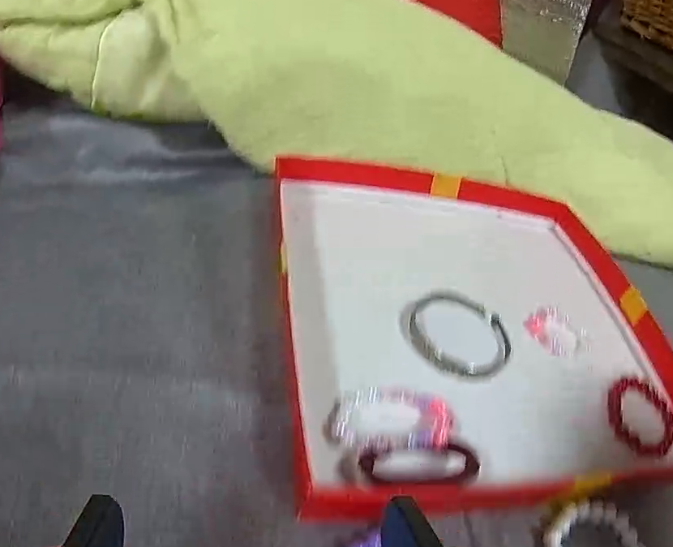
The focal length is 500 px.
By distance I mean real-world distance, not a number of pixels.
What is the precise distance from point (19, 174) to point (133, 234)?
16.2 centimetres

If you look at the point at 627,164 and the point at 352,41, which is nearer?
the point at 352,41

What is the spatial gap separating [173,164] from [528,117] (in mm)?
304

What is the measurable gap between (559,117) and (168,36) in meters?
0.331

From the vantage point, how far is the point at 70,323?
237 millimetres

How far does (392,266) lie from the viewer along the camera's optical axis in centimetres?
32.3

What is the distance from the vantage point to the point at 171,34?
0.314 meters

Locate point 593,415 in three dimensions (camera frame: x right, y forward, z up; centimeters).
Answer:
(15.4, 25.6, -7.3)

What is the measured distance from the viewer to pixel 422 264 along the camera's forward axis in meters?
0.332

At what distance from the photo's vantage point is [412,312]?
29.1 centimetres

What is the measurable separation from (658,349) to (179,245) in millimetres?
335

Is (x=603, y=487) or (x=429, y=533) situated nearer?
(x=429, y=533)

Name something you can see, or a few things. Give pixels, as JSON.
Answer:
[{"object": "thin metal bangle", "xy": [458, 335]}]

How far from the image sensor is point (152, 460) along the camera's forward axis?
186 mm

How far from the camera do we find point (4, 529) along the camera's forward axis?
0.143m

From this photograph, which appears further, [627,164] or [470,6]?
[470,6]

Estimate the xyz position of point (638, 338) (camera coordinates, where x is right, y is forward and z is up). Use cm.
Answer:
(22.5, 31.8, -3.5)

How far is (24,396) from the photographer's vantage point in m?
0.193
